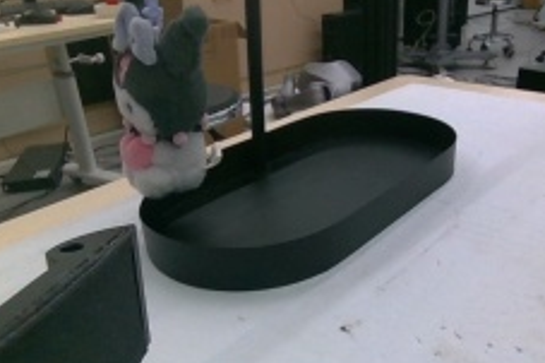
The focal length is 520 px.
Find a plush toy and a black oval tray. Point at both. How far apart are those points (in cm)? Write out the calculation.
Plush toy: pixel (159, 56), depth ~ 30.1 cm
Black oval tray: pixel (308, 188), depth ~ 43.2 cm
Gap in the image plane ~ 10.4 cm
Depth gap = 43.2 - 30.1 = 13.1 cm
Distance = sqrt(gap in the image plane**2 + depth gap**2) = sqrt(10.4**2 + 13.1**2) = 16.7 cm
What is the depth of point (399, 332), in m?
0.272
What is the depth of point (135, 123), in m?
0.323
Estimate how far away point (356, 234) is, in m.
0.339
